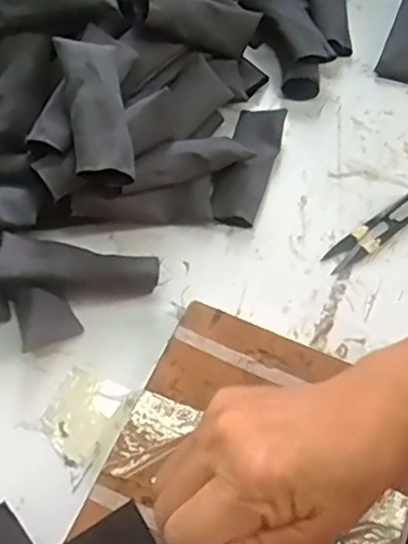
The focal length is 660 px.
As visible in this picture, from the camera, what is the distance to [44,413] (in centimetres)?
44.8

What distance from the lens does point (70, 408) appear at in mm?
447

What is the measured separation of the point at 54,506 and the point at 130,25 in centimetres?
34.3

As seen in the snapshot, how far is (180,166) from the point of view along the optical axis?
0.48 metres

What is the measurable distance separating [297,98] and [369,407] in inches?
13.29

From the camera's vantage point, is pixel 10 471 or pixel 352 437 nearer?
pixel 352 437

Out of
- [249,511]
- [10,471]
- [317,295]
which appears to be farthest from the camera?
[317,295]

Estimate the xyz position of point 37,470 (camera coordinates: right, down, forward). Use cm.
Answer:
(-10.1, 12.0, 43.1)

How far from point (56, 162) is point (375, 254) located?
0.23m

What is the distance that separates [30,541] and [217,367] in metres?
0.15

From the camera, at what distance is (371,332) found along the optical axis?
45.9 centimetres

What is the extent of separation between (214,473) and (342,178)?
318 mm

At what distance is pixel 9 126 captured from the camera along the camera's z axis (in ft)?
1.60

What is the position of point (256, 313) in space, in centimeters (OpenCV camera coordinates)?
(3.8, 2.9, 47.1)

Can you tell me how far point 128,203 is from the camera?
18.98 inches

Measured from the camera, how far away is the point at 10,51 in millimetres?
512

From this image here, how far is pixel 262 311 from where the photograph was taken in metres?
0.47

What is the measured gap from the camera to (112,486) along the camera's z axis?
414mm

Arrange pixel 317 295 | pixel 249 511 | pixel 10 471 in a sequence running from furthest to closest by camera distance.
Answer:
pixel 317 295 > pixel 10 471 > pixel 249 511

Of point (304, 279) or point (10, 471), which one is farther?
point (304, 279)

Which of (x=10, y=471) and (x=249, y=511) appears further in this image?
(x=10, y=471)

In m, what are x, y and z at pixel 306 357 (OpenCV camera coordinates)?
(0.068, 0.057, 0.442)

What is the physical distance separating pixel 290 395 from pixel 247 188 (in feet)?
0.79
